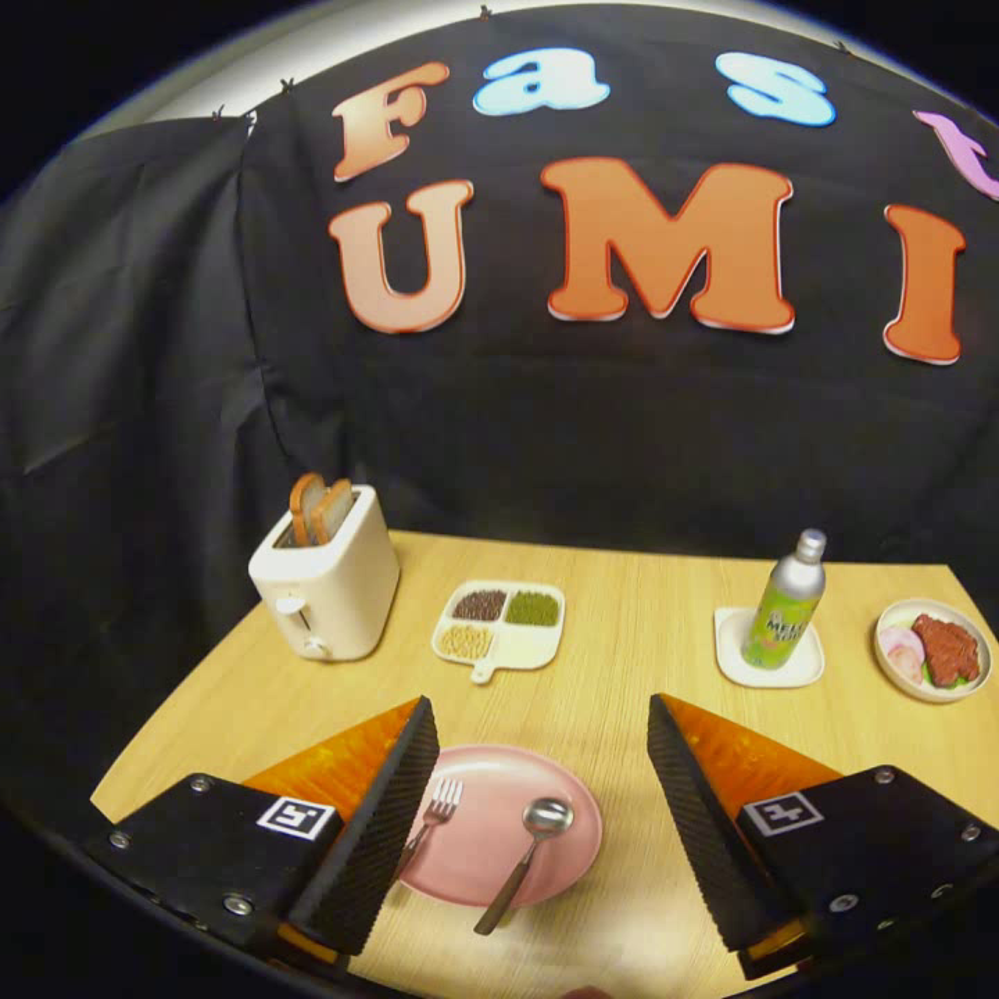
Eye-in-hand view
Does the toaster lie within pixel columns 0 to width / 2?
yes
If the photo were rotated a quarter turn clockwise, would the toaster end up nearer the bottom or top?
top
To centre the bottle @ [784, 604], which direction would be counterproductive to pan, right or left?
left
